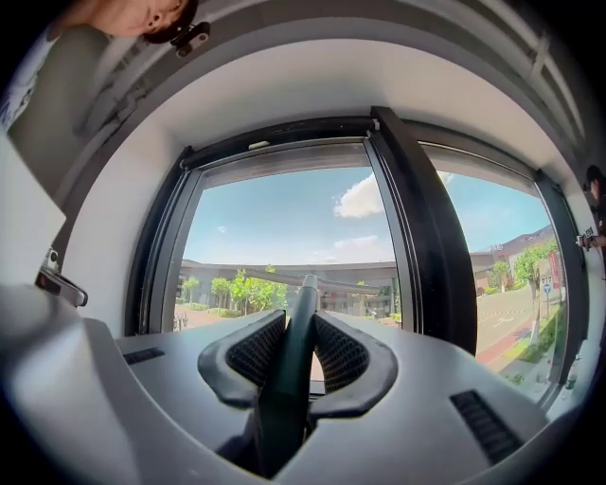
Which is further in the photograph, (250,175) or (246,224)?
(250,175)

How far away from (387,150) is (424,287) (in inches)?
15.22

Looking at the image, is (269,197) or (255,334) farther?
(269,197)

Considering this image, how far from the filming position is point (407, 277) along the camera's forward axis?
0.865 ft

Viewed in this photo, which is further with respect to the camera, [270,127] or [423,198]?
[270,127]

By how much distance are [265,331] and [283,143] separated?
1.788ft

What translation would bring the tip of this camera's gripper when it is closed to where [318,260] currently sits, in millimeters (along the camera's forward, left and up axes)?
(259, -55, 3)

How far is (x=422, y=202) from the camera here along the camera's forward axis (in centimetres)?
25.4

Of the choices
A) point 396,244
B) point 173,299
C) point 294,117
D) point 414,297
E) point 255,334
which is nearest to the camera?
point 255,334

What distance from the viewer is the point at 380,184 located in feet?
1.260

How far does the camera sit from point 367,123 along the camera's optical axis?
1.221 feet

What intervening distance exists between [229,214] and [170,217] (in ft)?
0.894

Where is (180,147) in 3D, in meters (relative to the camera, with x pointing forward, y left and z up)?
(0.530, 0.618, 0.484)

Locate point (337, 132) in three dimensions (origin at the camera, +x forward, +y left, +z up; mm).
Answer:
(407, -127, 368)

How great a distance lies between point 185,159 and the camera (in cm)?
51.1

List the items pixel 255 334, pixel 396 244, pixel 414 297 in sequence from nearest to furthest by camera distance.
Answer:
1. pixel 255 334
2. pixel 414 297
3. pixel 396 244

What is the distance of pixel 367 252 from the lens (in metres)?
0.346

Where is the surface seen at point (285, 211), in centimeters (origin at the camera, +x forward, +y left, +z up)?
(43.8, 4.5, 9.1)

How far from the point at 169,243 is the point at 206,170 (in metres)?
0.407

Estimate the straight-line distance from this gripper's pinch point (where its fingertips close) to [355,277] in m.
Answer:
0.268

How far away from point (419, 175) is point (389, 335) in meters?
0.378

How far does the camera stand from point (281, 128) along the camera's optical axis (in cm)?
42.5

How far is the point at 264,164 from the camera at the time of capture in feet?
1.787

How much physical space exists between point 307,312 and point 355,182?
1.434 ft

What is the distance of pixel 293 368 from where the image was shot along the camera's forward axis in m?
0.067

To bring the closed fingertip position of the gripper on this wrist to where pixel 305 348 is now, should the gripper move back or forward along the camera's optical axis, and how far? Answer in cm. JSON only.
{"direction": "back", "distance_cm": 2.3}

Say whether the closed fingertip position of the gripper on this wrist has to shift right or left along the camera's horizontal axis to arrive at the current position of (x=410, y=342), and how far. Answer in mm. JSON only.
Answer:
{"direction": "right", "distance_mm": 61}
